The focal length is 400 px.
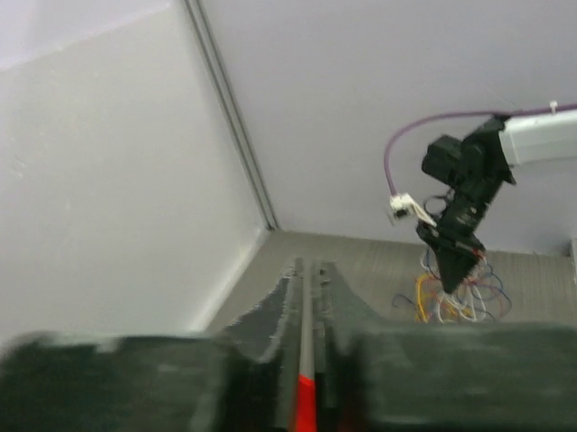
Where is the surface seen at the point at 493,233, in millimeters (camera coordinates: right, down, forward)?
(466, 39, 862)

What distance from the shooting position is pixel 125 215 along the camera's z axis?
2.365 feet

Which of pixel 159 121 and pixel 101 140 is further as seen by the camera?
pixel 159 121

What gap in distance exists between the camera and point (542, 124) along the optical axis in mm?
433

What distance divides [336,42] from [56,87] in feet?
1.555

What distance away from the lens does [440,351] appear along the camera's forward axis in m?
0.032

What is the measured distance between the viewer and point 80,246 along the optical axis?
2.136 ft

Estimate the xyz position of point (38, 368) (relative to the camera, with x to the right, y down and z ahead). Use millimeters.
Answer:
(-20, 12, 33)

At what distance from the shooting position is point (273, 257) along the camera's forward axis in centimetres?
99.8

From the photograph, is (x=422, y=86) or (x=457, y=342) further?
(x=422, y=86)

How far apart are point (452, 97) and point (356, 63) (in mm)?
193

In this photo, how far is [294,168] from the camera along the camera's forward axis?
980 mm

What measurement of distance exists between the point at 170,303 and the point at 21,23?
0.528 metres

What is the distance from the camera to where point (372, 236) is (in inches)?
38.16

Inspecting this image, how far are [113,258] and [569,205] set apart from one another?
86.9 centimetres

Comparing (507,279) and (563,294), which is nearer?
(563,294)

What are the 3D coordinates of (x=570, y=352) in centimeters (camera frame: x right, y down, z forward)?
(2.4, 1.2, 3.2)

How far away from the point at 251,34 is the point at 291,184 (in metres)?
0.366

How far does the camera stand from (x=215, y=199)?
0.933 metres

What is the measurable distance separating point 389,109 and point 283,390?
780mm

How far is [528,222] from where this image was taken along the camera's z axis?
2.647 ft

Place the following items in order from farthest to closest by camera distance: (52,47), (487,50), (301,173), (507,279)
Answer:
(301,173) > (507,279) > (487,50) > (52,47)

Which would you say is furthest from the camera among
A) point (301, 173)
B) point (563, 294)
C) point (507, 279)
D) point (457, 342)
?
point (301, 173)
